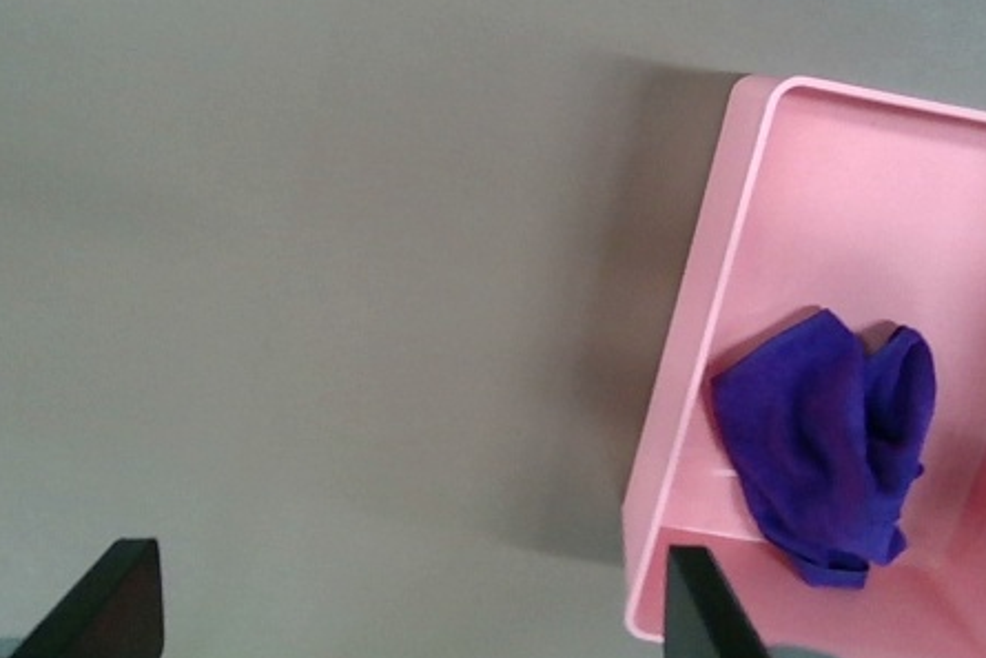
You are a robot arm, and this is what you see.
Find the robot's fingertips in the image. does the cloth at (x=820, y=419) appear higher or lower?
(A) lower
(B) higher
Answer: (B)
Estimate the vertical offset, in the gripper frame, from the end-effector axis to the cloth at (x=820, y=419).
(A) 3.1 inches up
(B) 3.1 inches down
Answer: (B)
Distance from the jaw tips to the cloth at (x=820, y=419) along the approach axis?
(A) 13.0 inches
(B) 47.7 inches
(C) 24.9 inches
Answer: (A)
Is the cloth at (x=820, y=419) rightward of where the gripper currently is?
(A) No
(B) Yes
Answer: (B)
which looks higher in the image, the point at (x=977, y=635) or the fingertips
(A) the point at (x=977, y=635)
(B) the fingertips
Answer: (B)
